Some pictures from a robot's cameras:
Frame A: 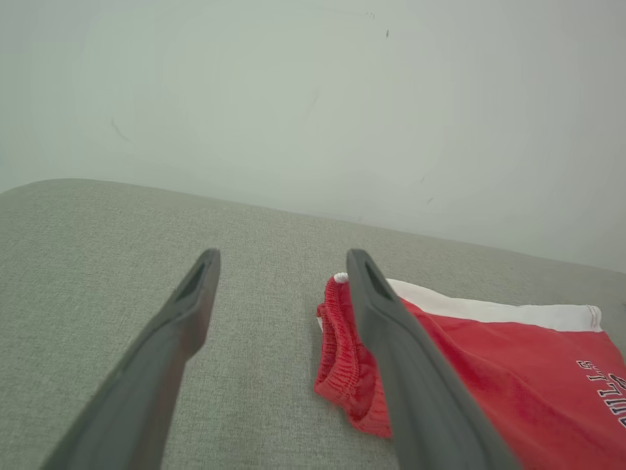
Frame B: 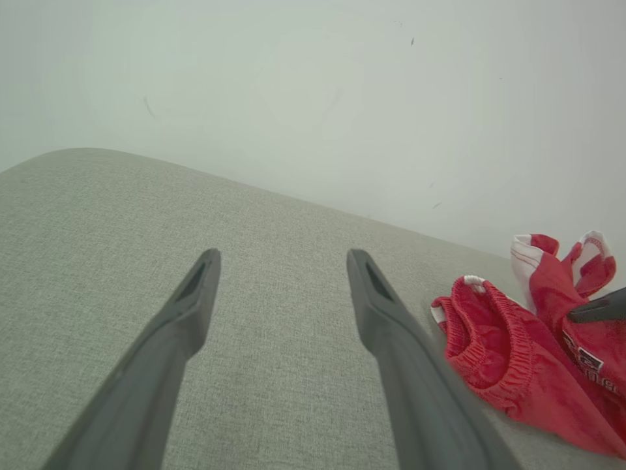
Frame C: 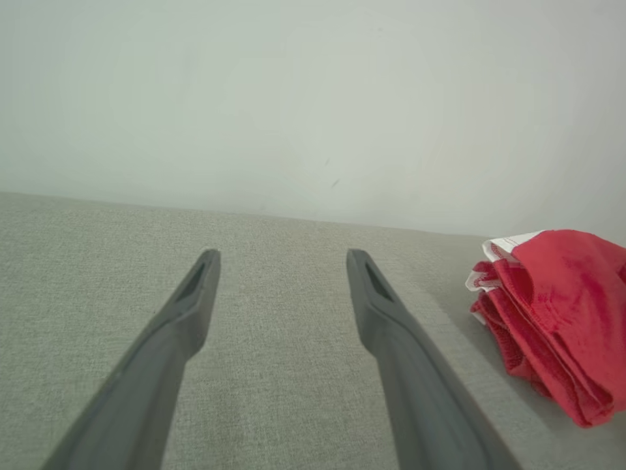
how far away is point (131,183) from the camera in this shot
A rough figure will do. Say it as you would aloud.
forty-three centimetres
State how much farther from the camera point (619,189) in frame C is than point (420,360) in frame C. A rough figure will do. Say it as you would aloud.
seventy-eight centimetres
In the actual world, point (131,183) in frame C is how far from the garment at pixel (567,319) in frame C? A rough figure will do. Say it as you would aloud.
fifty-one centimetres
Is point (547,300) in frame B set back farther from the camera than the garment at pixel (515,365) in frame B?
yes
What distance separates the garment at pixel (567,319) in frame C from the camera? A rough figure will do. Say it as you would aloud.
twenty-seven centimetres
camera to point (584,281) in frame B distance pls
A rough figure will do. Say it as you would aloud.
twenty-eight centimetres
